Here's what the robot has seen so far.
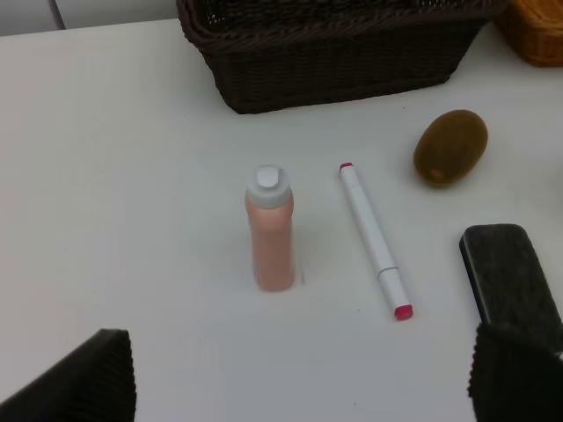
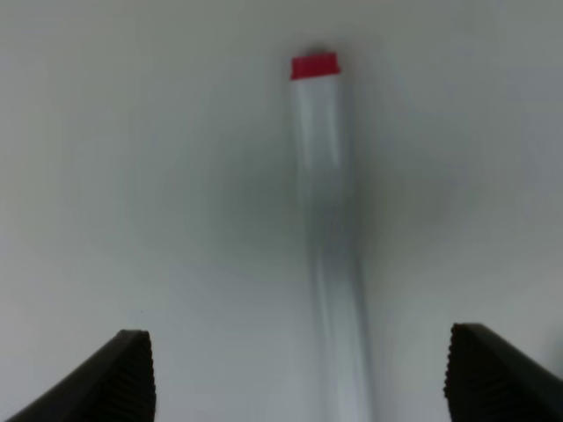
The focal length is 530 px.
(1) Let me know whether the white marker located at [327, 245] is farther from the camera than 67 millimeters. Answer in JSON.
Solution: {"answer": true}
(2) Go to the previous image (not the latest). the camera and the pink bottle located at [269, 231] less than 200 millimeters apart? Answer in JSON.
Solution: {"answer": false}
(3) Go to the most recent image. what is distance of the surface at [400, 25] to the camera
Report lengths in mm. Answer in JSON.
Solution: {"answer_mm": 146}
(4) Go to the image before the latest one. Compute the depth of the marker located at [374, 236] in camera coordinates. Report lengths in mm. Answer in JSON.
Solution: {"answer_mm": 444}
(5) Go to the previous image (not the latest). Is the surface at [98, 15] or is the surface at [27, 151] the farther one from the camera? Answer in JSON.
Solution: {"answer": "surface at [98, 15]"}
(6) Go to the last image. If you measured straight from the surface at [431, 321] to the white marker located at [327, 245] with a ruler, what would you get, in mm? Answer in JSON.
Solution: {"answer_mm": 42}
